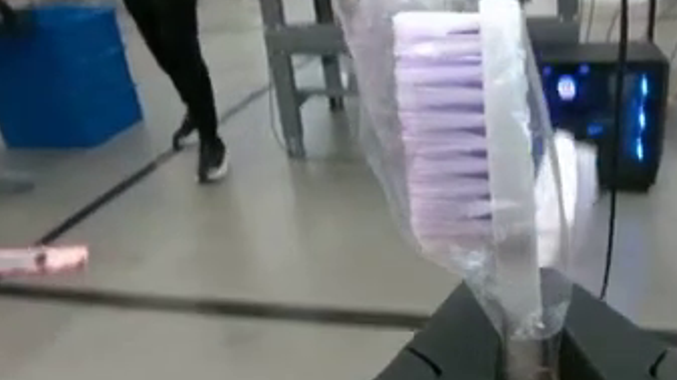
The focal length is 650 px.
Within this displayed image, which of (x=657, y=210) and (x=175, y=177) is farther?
(x=175, y=177)

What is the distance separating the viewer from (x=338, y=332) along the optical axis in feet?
5.54

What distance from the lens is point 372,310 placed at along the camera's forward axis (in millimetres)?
1750

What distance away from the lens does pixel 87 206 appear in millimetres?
2639

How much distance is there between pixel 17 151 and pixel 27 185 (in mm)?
511

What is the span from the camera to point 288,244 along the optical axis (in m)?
2.13

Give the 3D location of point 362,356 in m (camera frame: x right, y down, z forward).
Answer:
(0.065, 0.405, 1.585)

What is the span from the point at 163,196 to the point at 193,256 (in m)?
0.53

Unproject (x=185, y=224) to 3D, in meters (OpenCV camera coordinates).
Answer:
(-0.516, 0.118, 2.375)

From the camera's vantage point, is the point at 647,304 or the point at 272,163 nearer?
the point at 647,304

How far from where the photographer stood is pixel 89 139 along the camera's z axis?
319.7 cm

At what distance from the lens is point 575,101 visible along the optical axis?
2106 millimetres

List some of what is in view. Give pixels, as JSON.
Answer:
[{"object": "wrapped purple-bristled toothbrush", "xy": [467, 137]}]

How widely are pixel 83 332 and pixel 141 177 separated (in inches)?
40.69

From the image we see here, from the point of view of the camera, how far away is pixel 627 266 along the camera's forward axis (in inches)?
67.60

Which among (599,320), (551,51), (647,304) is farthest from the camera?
(551,51)

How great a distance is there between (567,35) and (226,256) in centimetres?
142.7

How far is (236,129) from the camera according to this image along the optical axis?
10.412ft
